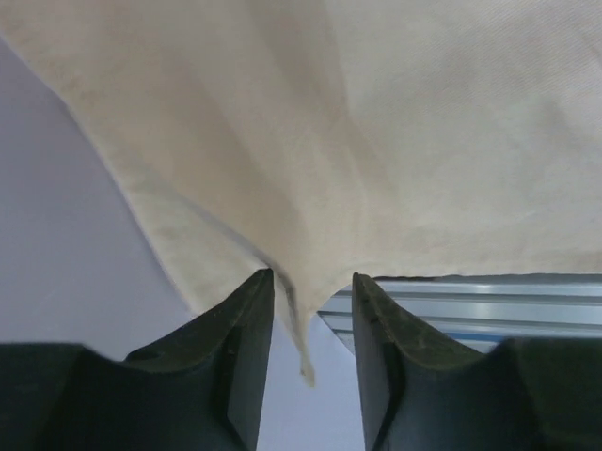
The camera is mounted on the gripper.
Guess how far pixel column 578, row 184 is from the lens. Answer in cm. approximately 13.6cm
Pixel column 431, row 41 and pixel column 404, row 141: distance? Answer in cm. approximately 3.9cm
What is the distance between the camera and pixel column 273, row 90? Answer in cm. approximately 14.6cm
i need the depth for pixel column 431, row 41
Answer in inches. approximately 4.5in
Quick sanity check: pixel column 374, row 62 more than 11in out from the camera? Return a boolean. false
